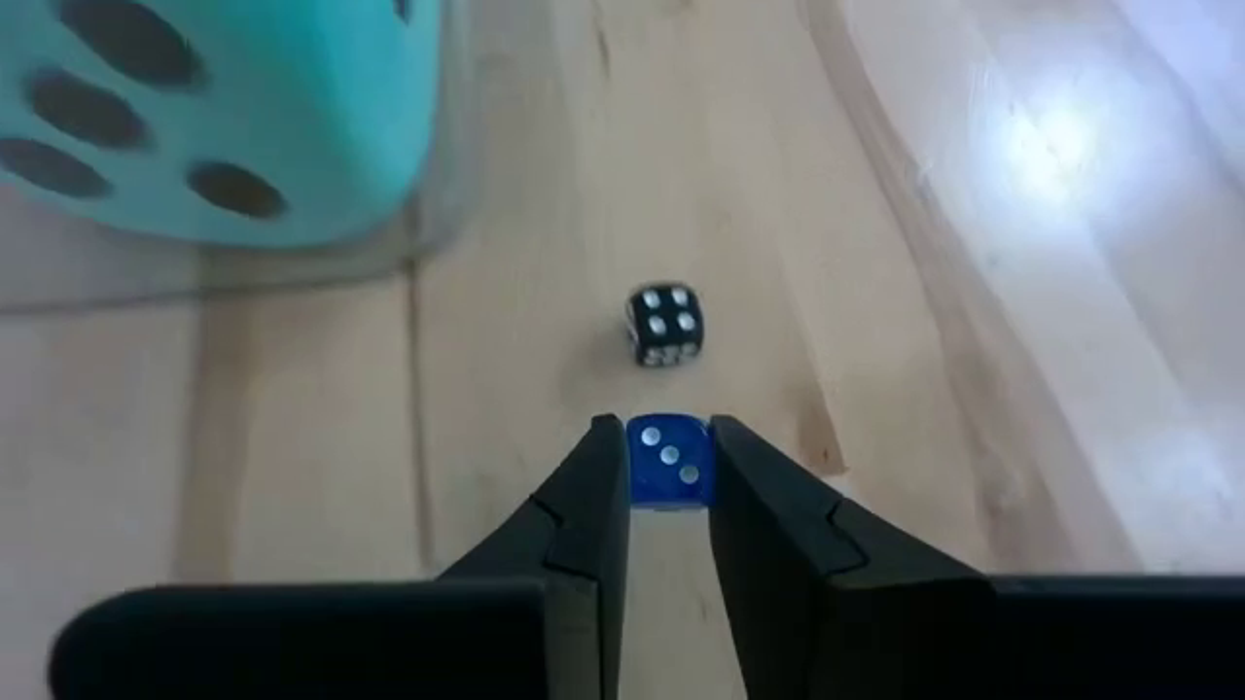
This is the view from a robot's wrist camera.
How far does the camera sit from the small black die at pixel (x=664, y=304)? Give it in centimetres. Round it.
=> Around 13 cm.
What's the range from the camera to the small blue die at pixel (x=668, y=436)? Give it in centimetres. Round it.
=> Its depth is about 10 cm.
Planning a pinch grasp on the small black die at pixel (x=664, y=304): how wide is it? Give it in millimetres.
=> Looks like 15 mm.
